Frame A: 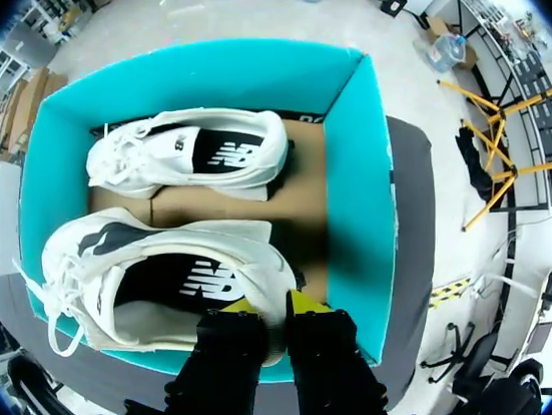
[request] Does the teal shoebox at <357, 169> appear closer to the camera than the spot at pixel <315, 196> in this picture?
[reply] Yes.
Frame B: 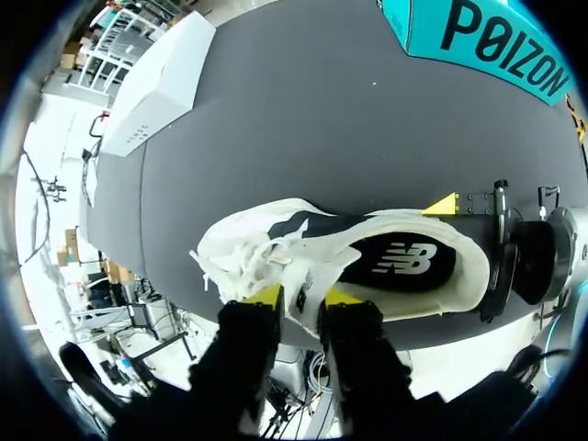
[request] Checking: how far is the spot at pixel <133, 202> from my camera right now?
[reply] 37.7 cm.
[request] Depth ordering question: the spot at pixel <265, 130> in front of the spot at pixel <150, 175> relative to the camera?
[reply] Yes.
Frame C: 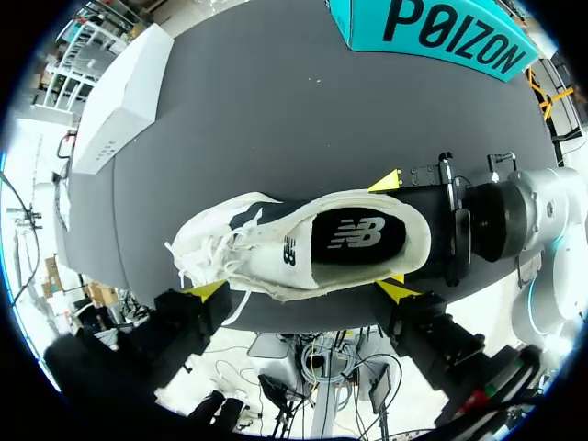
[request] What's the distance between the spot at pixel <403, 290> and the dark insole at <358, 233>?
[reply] 10.7 cm.
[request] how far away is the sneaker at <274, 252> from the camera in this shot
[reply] 15.0 cm.
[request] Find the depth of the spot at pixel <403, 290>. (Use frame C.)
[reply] 8.0 cm.
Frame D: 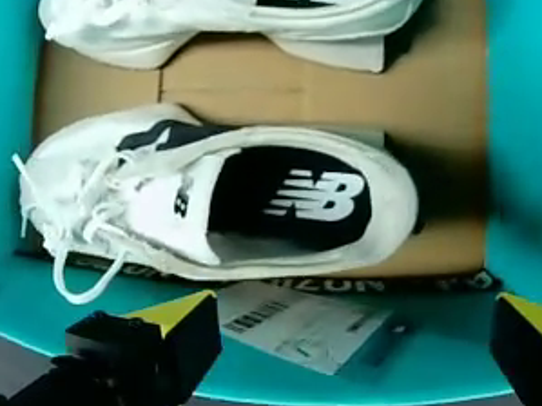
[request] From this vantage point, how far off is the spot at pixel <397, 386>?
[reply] 13.6 cm.
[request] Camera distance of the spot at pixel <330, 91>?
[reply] 26.4 cm.
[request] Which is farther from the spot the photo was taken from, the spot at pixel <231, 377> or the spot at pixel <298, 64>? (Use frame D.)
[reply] The spot at pixel <298, 64>.
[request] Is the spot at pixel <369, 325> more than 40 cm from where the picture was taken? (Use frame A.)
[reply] No.
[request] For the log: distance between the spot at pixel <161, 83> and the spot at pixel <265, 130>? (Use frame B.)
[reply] 22.3 cm.
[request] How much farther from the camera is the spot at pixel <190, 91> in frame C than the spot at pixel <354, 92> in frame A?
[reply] 7.5 cm.
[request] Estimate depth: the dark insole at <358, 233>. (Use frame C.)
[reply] 18.5 cm.
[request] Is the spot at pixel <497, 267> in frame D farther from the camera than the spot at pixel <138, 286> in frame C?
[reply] No.
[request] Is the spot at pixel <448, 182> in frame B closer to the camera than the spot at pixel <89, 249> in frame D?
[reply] Yes.
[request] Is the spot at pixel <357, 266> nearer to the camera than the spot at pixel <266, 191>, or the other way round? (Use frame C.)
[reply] The spot at pixel <357, 266>.
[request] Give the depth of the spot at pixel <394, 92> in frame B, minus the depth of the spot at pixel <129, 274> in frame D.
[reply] -8.6 cm.
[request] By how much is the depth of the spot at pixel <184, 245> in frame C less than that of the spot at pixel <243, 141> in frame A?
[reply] 3.6 cm.
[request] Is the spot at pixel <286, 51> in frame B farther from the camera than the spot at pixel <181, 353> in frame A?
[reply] Yes.
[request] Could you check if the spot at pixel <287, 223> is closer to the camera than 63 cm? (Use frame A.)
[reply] Yes.
